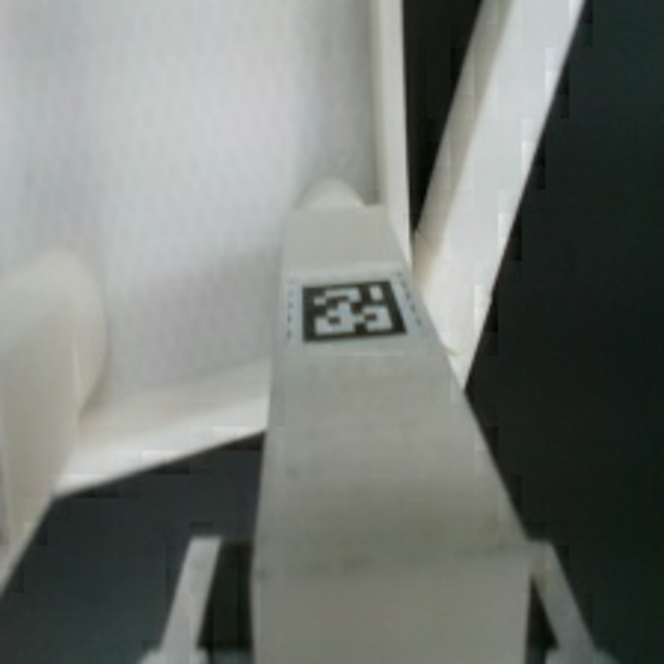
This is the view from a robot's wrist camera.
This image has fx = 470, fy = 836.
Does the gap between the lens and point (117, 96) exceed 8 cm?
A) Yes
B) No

A

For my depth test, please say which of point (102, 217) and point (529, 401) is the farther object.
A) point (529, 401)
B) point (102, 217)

A

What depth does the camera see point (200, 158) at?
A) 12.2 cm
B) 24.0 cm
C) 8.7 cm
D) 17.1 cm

D

